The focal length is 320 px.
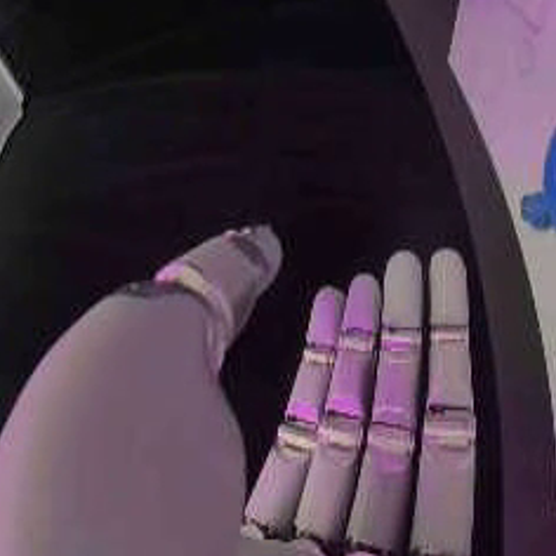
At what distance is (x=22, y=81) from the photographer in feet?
3.81

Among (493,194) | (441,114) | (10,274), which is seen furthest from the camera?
(10,274)

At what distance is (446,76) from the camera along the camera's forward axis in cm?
38.4

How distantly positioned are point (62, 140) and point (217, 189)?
72.4 cm

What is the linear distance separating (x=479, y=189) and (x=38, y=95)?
69.63 inches

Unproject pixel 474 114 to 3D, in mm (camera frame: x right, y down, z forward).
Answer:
(222, -153, 323)

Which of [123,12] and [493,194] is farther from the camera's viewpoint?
[123,12]

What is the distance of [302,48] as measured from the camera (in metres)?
1.04

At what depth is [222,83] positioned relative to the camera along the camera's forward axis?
3.374ft

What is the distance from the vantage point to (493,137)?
287mm

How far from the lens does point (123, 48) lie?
112.4cm

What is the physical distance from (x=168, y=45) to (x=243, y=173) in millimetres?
622

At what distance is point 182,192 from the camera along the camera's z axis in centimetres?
87.3

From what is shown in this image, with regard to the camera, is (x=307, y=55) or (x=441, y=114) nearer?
(x=441, y=114)

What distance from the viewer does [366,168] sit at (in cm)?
84.9

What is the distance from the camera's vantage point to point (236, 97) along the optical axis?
0.99 metres

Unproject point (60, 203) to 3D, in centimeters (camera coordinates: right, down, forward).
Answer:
(-71.0, -22.8, 92.0)

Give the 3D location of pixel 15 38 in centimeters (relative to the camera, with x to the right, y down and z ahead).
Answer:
(-106.4, -90.4, 98.7)

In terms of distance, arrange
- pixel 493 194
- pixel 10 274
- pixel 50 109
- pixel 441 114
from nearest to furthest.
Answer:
pixel 493 194
pixel 441 114
pixel 10 274
pixel 50 109

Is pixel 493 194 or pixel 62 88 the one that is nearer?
pixel 493 194

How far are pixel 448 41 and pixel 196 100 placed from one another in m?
0.84

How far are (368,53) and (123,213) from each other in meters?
0.87

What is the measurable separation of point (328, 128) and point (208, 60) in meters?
0.52
